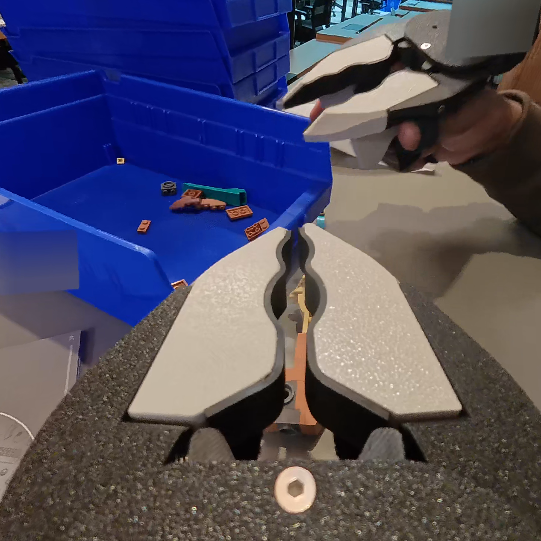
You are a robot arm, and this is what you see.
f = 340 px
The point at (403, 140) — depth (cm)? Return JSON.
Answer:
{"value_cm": 23.6}
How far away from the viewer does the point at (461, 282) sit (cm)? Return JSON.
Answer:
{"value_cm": 29.6}
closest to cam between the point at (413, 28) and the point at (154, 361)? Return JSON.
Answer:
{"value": "point at (154, 361)"}
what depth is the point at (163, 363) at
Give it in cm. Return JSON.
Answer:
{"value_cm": 7.7}
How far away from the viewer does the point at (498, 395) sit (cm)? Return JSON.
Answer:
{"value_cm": 6.4}
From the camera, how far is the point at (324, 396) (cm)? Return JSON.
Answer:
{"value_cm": 7.1}
